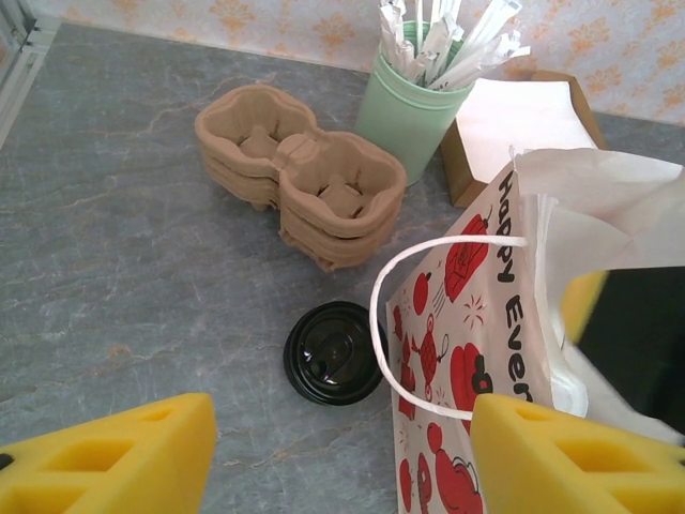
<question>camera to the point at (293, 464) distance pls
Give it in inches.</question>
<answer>Roughly 14.9 in.</answer>
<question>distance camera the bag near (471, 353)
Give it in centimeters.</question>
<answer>25.1 cm or so.</answer>
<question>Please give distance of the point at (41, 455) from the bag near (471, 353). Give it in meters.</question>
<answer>Approximately 0.226 m.</answer>
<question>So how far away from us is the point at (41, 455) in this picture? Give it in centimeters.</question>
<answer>Close to 6.4 cm.</answer>
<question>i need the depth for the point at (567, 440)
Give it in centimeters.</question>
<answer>Its depth is about 7.0 cm.</answer>
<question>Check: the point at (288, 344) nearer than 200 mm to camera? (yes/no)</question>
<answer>no</answer>
